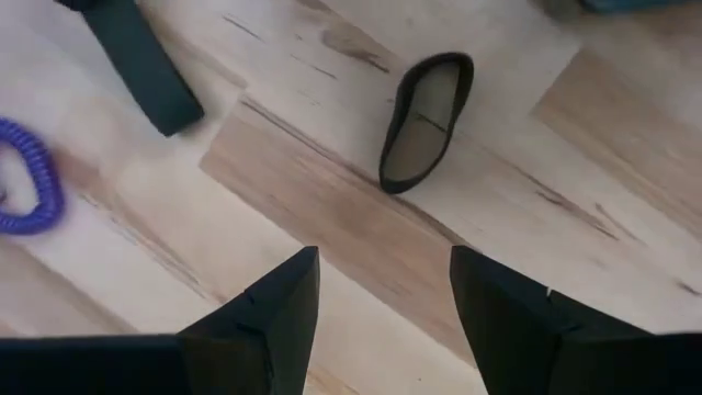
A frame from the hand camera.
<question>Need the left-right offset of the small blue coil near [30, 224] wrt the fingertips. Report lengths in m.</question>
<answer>0.163m left.</answer>
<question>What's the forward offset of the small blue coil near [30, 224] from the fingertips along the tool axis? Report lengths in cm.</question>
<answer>Roughly 5.2cm.</answer>
